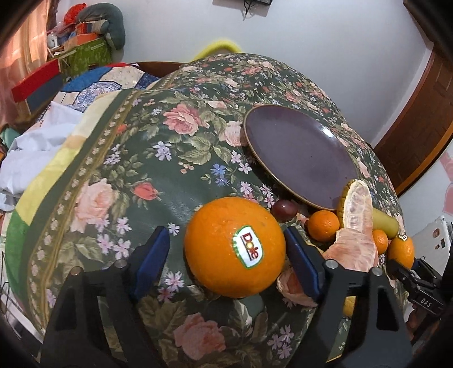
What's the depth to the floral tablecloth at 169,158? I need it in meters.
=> 0.163 meters.
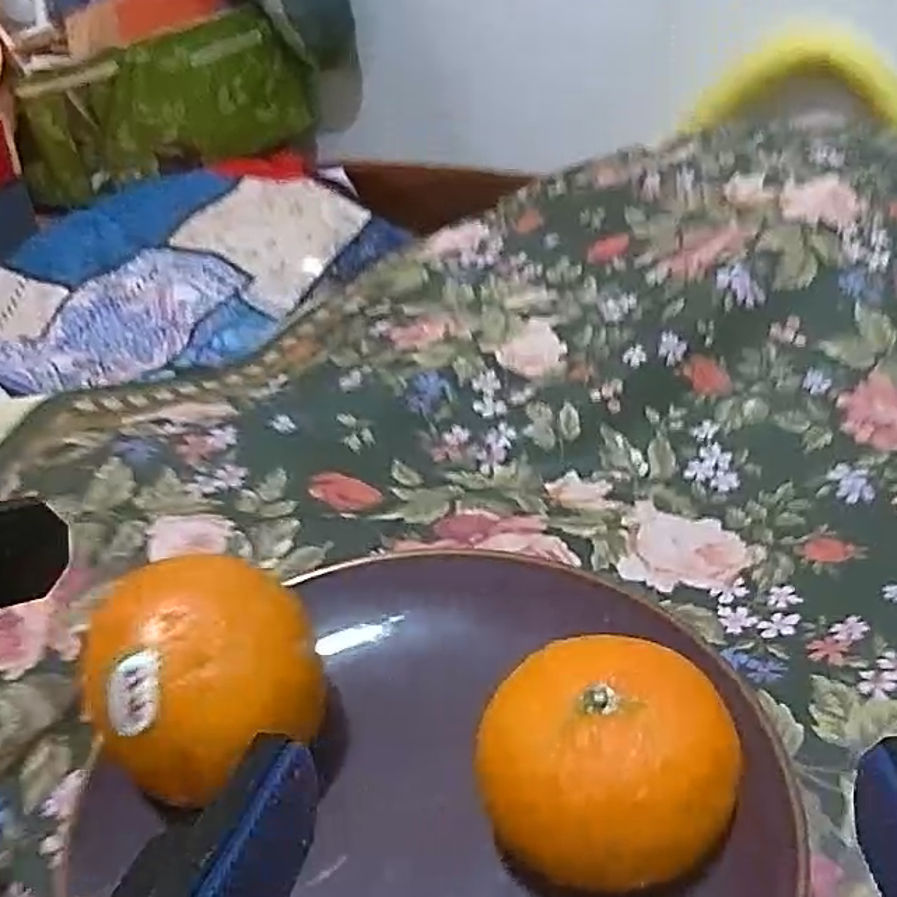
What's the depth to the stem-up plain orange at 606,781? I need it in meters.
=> 0.183 meters.
